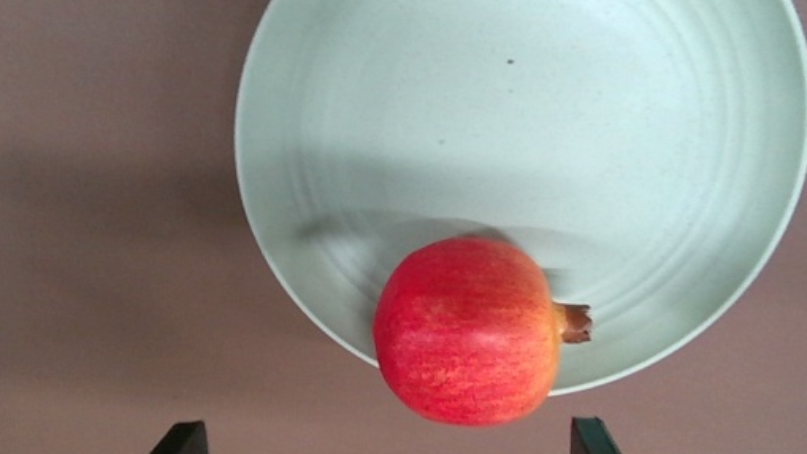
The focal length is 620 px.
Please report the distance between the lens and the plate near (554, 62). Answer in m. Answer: 0.243 m.
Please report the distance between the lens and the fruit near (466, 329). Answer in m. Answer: 0.226 m.
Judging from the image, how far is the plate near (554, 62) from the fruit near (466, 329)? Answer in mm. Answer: It's about 109 mm.
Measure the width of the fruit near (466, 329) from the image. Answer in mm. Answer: Close to 78 mm.
